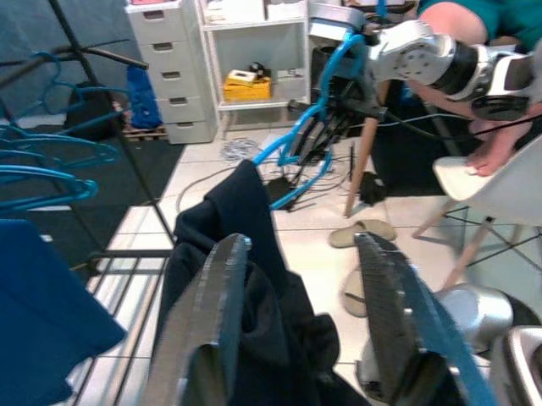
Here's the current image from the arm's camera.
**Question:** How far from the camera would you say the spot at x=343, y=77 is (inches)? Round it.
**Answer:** Its depth is about 14 inches.

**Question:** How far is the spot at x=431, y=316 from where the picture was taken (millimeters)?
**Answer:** It's about 71 millimeters away.

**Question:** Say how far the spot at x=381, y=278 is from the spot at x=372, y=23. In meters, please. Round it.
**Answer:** Roughly 0.33 meters.

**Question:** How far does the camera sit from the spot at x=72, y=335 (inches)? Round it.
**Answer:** Estimated at 22 inches.

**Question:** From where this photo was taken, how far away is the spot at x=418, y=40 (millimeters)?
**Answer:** 352 millimeters, roughly.

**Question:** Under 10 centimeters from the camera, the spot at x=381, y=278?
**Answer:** Yes.

